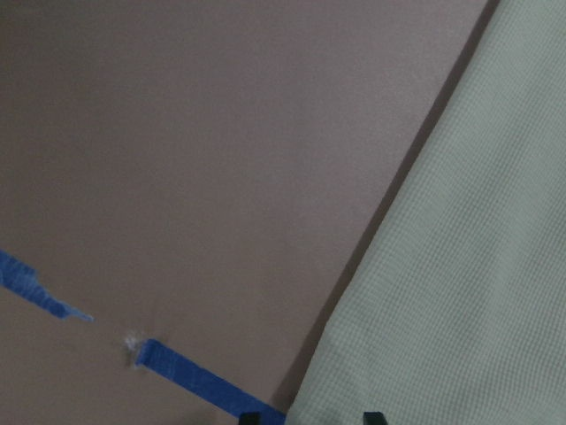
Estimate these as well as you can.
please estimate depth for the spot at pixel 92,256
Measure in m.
Approximately 0.151 meters.

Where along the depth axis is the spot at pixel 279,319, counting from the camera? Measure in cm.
That's 17.1 centimeters.

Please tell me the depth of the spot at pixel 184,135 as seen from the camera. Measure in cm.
Its depth is about 16.0 centimeters.

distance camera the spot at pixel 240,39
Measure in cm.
16.5 centimeters.

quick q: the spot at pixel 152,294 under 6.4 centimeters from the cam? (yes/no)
no

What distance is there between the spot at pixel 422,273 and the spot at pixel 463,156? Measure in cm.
Somewhere around 5.8 centimeters.

